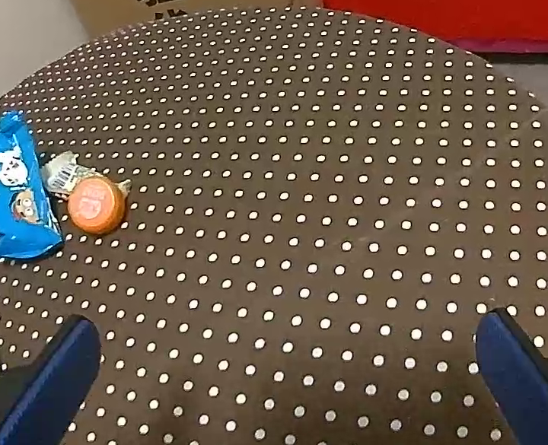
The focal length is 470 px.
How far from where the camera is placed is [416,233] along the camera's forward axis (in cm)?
18.8

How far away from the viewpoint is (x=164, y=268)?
0.706 ft

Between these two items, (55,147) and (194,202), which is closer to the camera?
(194,202)

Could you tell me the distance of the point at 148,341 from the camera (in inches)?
7.67

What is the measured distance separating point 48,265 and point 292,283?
140mm

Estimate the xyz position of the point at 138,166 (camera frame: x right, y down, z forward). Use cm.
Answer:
(-7.8, -3.1, 26.1)

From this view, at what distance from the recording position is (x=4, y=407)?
70mm

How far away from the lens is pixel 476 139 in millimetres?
205

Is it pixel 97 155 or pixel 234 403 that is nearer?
pixel 234 403

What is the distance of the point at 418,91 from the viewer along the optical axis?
0.233m

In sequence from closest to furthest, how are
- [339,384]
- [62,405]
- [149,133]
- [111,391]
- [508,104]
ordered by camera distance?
[62,405] → [339,384] → [111,391] → [508,104] → [149,133]

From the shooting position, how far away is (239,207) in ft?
0.732

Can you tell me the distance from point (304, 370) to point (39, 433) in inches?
4.39

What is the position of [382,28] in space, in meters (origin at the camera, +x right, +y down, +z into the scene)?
(0.068, -0.122, 0.272)

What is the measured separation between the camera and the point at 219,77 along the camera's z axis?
287mm

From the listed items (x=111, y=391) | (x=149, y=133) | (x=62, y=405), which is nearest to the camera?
(x=62, y=405)

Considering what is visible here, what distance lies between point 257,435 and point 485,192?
13.6 centimetres

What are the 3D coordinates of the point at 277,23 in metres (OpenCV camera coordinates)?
(0.002, -0.138, 0.306)

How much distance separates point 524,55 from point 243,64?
1205mm

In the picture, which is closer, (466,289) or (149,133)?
(466,289)

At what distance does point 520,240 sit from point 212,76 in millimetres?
210

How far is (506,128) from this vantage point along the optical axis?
7.98 inches

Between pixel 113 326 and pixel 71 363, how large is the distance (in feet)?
0.387
